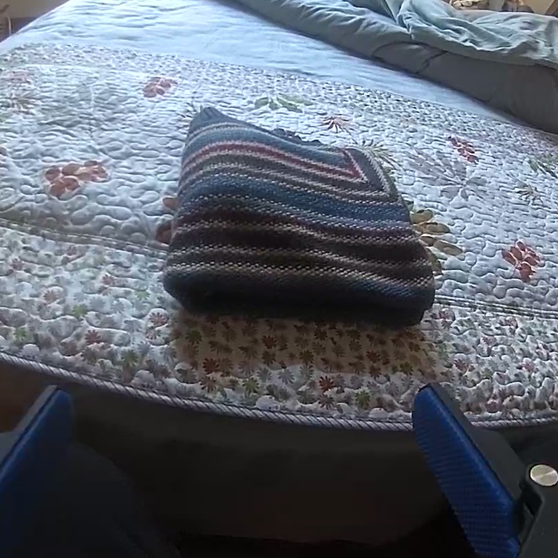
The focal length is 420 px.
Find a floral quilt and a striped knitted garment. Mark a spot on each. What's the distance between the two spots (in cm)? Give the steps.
Floral quilt: at (2, 218), depth ~ 40.5 cm
Striped knitted garment: at (298, 228), depth ~ 37.8 cm
Gap across the image ~ 31.3 cm
Depth gap = 40.5 - 37.8 = 2.7 cm
Distance = sqrt(gap across the image**2 + depth gap**2) = sqrt(31.3**2 + 2.7**2) = 31.4 cm
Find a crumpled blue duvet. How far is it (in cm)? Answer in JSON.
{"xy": [449, 31], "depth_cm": 99.9}
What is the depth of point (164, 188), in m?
0.48
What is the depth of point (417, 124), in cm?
79.4
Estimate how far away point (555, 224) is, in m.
0.60
